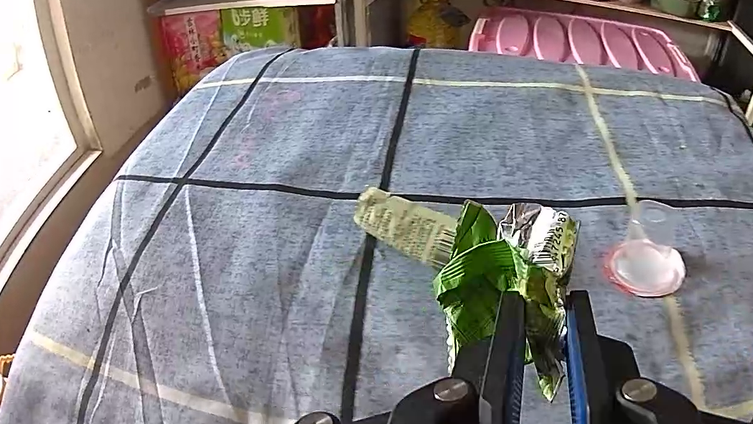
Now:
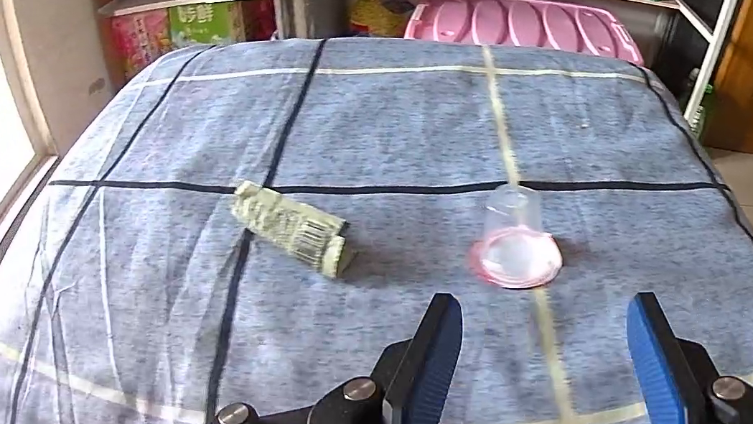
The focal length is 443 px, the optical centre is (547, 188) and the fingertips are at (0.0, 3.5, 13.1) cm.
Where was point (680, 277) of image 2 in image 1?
out of view
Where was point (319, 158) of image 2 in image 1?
[436, 167]
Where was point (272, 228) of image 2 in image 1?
[404, 236]
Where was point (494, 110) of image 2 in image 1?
[600, 128]
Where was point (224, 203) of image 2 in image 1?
[337, 209]
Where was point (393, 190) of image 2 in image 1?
[518, 202]
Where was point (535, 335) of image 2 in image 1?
[671, 339]
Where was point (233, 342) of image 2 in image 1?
[366, 351]
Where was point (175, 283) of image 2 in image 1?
[289, 290]
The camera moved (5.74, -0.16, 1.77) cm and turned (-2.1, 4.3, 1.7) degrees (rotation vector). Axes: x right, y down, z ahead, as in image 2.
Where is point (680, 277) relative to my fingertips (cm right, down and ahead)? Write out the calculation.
Same point in image 1: out of view, so can't triangulate
Depth by eye ≈ 24.8 cm
Right of the camera ≈ 7.8 cm
Down from the camera ≈ 5.2 cm
From the fingertips = (right, down, depth) - fingertips = (7.8, 5.2, 24.8) - (0.0, 3.5, 13.1) = (7.8, 1.7, 11.7) cm
Between the fingers? no
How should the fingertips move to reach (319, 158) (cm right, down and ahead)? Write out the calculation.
Same point in image 1: (436, 167)
Lens distortion: too large to triangulate
Depth by eye ≈ 27.8 cm
Right of the camera ≈ -15.8 cm
Down from the camera ≈ -2.1 cm
From the fingertips = (right, down, depth) - fingertips = (-15.8, -2.1, 27.8) - (0.0, 3.5, 13.1) = (-15.8, -5.6, 14.7) cm
Between the fingers? no
